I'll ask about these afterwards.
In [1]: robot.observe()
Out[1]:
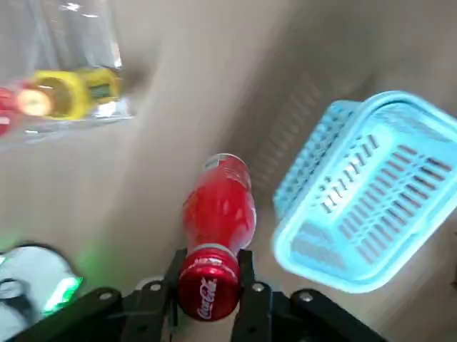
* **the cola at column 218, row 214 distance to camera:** 156 mm
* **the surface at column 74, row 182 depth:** 569 mm
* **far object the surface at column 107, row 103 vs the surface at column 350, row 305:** the surface at column 350, row 305
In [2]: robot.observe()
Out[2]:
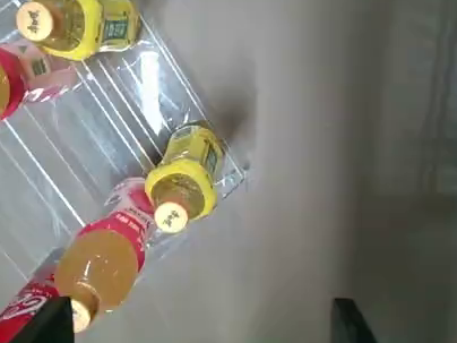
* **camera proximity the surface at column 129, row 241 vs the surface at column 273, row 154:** the surface at column 129, row 241
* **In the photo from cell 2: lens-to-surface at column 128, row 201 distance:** 452 mm
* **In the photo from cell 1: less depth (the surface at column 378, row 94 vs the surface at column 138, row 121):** the surface at column 378, row 94
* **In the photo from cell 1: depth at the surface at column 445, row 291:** 772 mm
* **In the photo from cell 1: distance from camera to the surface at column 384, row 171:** 568 mm
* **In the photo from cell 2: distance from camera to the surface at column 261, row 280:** 643 mm
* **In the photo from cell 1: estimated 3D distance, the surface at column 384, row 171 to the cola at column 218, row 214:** 527 mm
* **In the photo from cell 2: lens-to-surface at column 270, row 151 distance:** 580 mm
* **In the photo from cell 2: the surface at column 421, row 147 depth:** 569 mm
